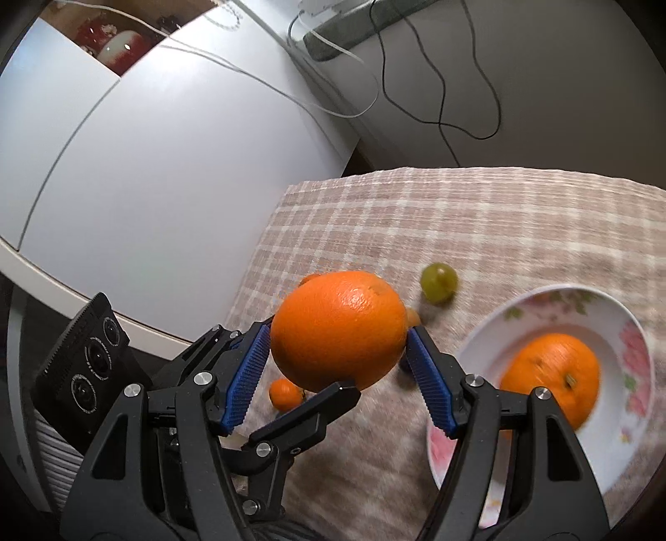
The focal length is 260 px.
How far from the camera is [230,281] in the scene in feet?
1.428

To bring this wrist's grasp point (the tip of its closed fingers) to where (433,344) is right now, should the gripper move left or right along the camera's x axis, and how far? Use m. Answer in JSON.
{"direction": "right", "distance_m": 0.040}

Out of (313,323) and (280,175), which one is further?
(280,175)

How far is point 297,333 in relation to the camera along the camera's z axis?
0.107m

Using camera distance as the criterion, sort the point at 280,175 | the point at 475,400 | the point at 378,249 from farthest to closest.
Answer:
the point at 280,175 > the point at 378,249 > the point at 475,400

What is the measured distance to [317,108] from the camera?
1.738 feet

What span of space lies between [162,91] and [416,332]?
1.583ft

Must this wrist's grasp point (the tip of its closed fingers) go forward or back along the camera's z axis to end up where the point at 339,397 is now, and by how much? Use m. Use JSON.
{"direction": "back", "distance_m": 0.032}

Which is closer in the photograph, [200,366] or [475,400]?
[475,400]

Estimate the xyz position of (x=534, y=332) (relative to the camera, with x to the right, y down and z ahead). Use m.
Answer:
(0.143, 0.050, 0.138)

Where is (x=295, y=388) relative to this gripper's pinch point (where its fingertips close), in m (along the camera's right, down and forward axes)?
(-0.042, 0.095, 0.114)

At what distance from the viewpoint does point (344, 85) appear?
49.1 cm

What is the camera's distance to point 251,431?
263 millimetres

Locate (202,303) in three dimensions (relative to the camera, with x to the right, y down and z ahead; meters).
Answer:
(-0.229, 0.070, 0.400)

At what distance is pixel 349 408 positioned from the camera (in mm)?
102

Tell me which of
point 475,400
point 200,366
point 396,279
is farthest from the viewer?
point 396,279

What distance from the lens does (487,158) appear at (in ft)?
1.605

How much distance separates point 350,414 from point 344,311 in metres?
0.159

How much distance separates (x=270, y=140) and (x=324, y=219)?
0.769 feet

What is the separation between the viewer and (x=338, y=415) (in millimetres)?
101

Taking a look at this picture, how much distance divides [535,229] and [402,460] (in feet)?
0.770

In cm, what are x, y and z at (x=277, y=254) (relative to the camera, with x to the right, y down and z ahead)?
(-8.8, -1.3, 39.3)

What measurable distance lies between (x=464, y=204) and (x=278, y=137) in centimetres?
39.2

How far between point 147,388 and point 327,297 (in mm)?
138

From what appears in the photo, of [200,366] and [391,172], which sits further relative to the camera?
[391,172]

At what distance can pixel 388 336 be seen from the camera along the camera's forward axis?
0.108m

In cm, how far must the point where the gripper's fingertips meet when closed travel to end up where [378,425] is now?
12.8
